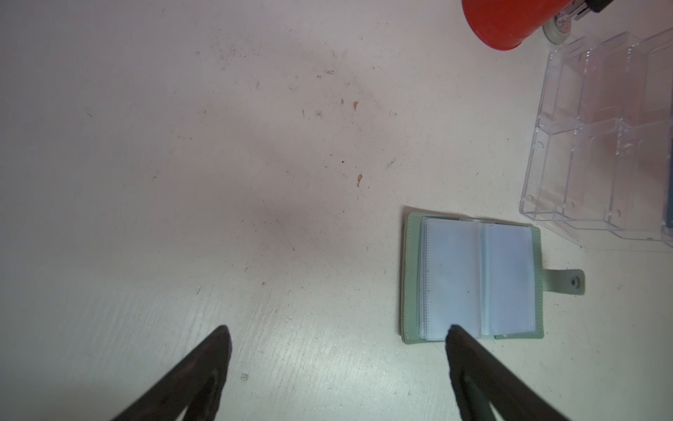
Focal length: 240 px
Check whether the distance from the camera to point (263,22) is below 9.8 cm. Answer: no
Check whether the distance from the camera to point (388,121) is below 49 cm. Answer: yes
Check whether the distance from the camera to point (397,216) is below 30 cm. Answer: yes
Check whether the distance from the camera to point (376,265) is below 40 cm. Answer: yes
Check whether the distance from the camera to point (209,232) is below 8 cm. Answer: no
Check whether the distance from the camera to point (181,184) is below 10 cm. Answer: no
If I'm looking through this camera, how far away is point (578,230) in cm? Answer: That's 27.2 cm.
